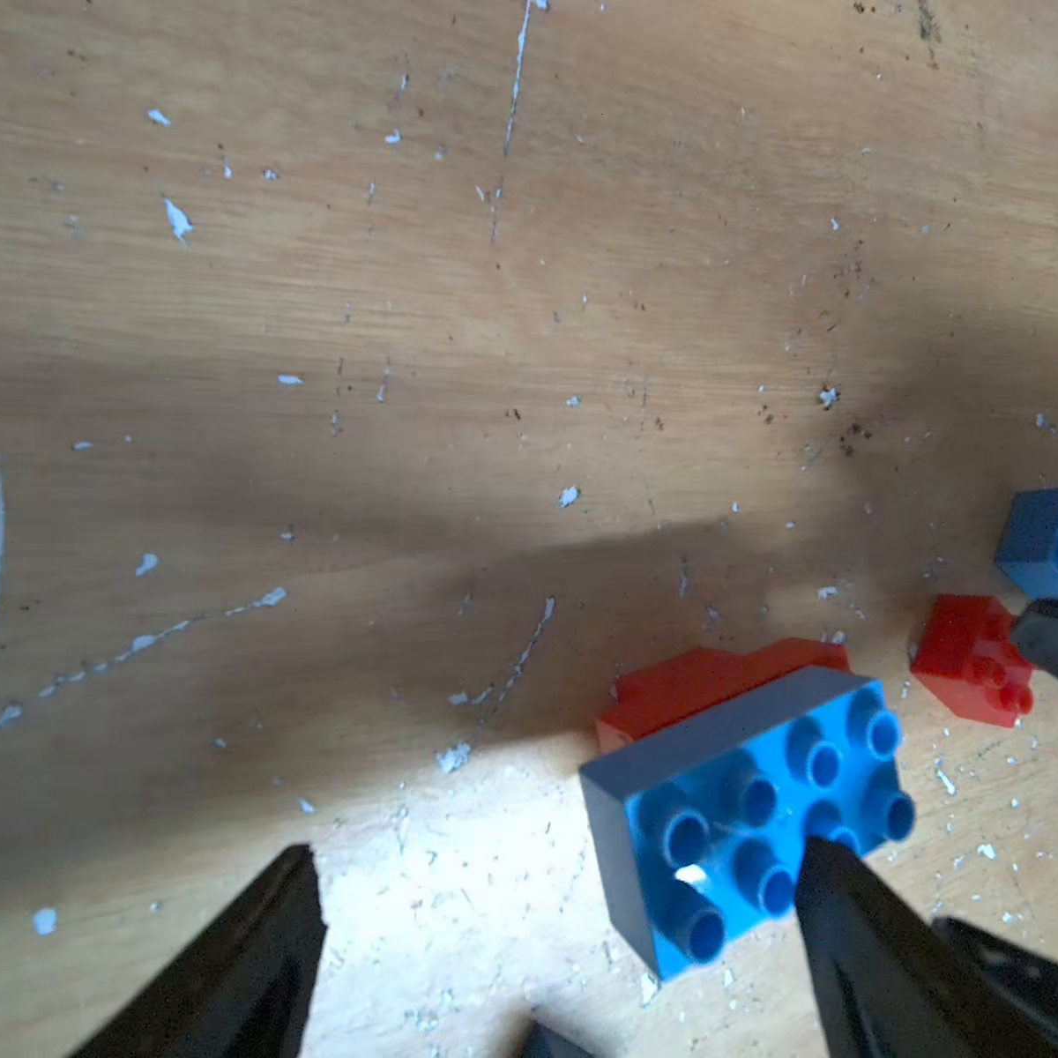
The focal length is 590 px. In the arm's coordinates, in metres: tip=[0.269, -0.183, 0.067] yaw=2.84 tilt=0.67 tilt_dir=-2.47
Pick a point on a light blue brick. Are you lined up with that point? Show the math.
Light blue brick: pixel (755, 808)
Where the gripper would land if lowered vertically: (450, 766)
Gap right in the picture ≈ 0.042 m
Gap up in the picture ≈ 0.004 m
Picture right, in the arm's axes = (cos(yaw), sin(yaw)) = (cos(2.84), sin(2.84)) = (-0.955, 0.297)
Picture up, in the arm's axes = (-sin(yaw), cos(yaw)) = (-0.297, -0.955)
Move = gap right × picture right + gap up × picture up = 0.042 × (-0.955, 0.297) + 0.004 × (-0.297, -0.955) = (-0.041, 0.009) m
New position = tip + move = (0.269, -0.183) + (-0.041, 0.009) = (0.228, -0.174) m
Distance to move = √((-0.041)² + 0.009²) = 0.042 m
Lined up (within 0.02 m)? 0.042 ≥ 0.02, so no
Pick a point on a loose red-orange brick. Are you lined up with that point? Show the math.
Loose red-orange brick: pixel (966, 669)
Where the gripper would land if lowered vertically: (450, 766)
Gap right in the picture ≈ 0.168 m
Gap up in the picture ≈ 0.016 m
Picture right, in the arm's axes = (cos(yaw), sin(yaw)) = (cos(2.84), sin(2.84)) = (-0.955, 0.297)
Picture up, in the arm's axes = (-sin(yaw), cos(yaw)) = (-0.297, -0.955)
Move = gap right × picture right + gap up × picture up = 0.168 × (-0.955, 0.297) + 0.016 × (-0.297, -0.955) = (-0.165, 0.035) m
New position = tip + move = (0.269, -0.183) + (-0.165, 0.035) = (0.104, -0.148) m
Distance to move = √((-0.165)² + 0.035²) = 0.169 m
Lined up (within 0.02 m)? 0.169 ≥ 0.02, so no
